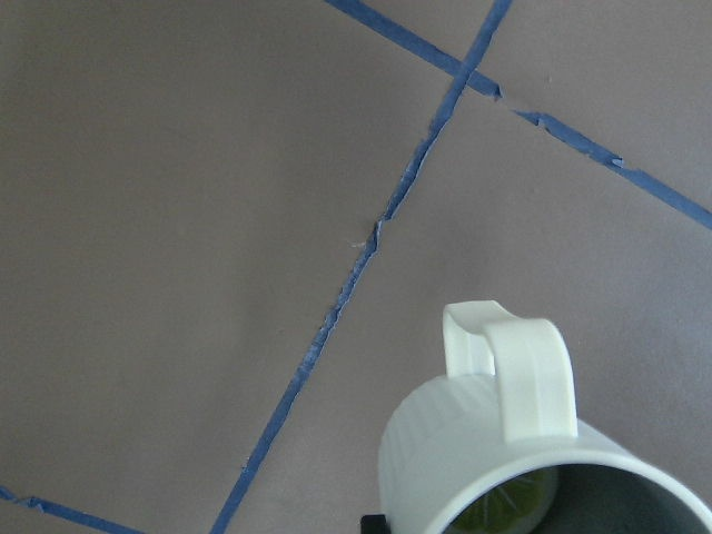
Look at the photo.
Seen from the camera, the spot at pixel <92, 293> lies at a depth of 33.1 centimetres.
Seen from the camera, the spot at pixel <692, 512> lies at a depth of 13.1 centimetres.
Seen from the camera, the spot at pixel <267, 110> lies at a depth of 31.4 centimetres.
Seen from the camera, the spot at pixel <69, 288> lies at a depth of 32.9 centimetres.
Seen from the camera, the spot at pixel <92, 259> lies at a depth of 32.6 centimetres.
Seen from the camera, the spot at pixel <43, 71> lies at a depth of 29.6 centimetres.
